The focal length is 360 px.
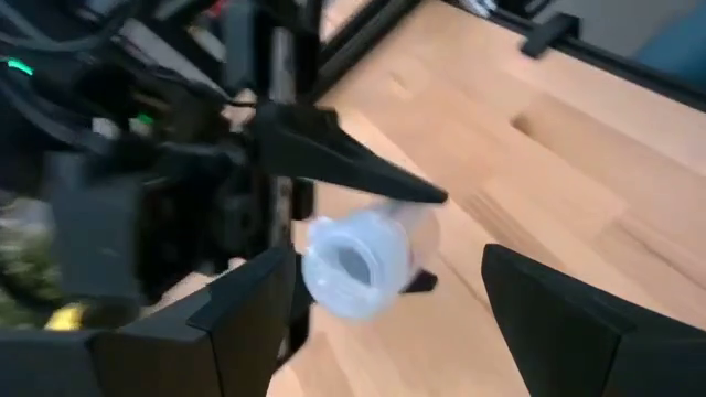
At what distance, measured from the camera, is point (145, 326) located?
0.198 ft

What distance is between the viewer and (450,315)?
0.310 metres

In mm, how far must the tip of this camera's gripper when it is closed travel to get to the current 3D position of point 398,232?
11

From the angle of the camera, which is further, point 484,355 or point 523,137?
point 523,137

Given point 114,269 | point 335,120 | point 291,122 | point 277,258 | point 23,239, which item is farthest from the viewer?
point 23,239

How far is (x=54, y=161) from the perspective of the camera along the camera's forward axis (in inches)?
4.61

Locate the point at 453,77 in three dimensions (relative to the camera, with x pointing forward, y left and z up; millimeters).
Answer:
(421, -116, 147)

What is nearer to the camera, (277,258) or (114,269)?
(277,258)

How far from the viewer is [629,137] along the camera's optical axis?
0.977ft

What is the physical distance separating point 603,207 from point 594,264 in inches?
1.88

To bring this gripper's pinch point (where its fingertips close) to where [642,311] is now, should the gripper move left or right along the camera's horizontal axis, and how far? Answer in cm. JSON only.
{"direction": "right", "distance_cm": 4.2}

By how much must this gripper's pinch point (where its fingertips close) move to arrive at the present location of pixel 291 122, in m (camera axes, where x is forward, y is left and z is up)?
(0.039, 0.037, 0.052)

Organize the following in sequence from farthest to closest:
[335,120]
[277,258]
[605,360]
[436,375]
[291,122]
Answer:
[436,375] > [335,120] > [291,122] > [277,258] > [605,360]

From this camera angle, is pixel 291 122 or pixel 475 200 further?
pixel 475 200

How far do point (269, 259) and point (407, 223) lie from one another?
5.1cm

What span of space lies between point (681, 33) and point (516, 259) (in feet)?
1.210

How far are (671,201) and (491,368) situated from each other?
185 millimetres

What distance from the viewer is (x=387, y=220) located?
0.386 feet

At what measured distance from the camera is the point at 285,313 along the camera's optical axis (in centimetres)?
9.3

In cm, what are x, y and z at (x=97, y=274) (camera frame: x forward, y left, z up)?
(12.2, 8.9, -2.5)

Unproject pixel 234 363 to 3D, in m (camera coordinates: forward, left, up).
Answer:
(0.066, 0.022, -0.030)

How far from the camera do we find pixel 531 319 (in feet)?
0.268

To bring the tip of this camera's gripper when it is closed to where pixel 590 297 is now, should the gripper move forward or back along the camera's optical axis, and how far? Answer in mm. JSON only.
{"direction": "back", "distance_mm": 39}

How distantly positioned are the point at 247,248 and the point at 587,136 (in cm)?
30.7

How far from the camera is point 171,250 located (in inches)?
5.56

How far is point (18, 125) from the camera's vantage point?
14.0cm

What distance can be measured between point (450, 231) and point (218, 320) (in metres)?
0.303
